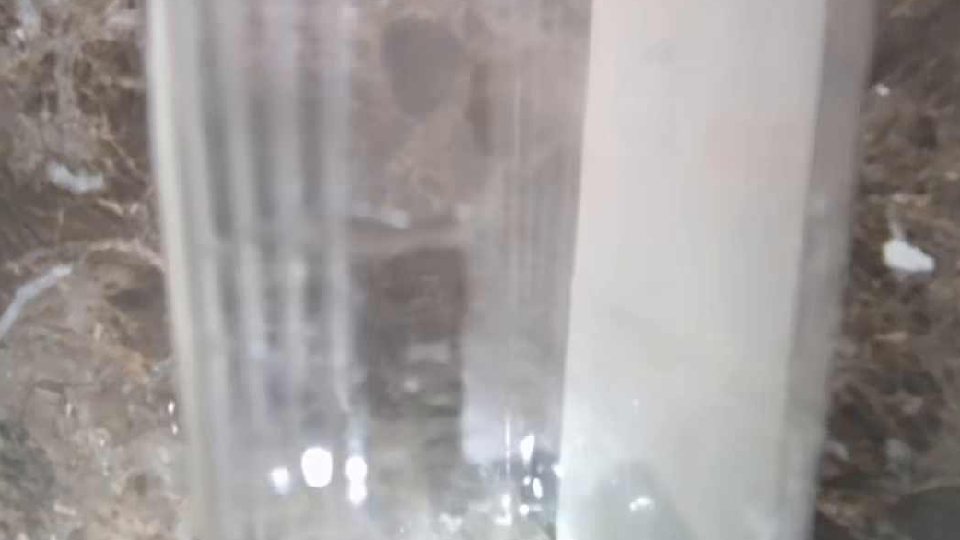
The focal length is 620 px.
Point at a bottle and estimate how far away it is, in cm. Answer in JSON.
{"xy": [429, 201], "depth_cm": 11.4}
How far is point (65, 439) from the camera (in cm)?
13.8
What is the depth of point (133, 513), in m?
0.135
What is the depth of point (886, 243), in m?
0.098
